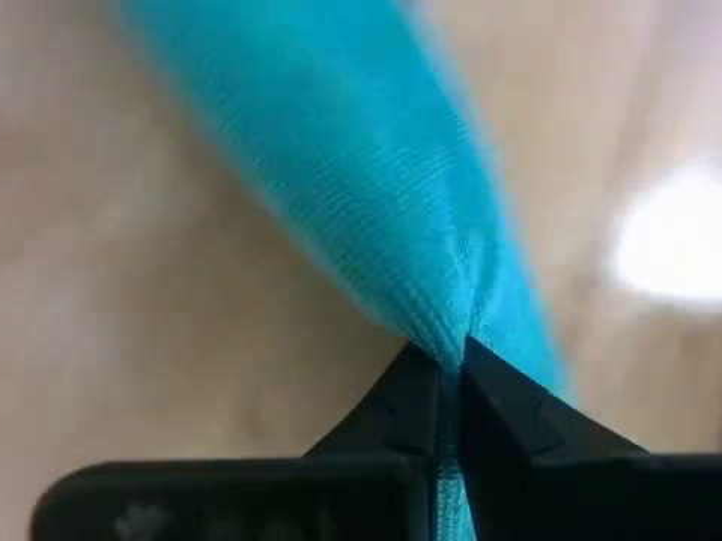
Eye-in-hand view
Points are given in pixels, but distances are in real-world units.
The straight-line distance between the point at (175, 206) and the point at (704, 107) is 218 mm.
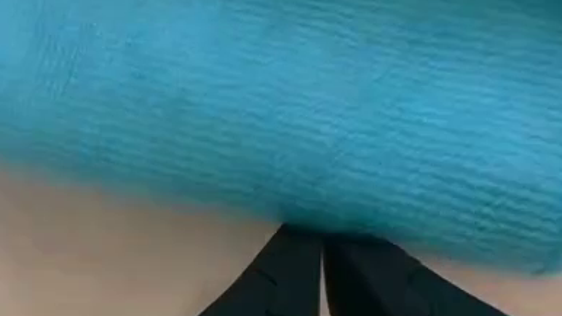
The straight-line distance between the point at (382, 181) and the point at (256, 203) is 25 mm.
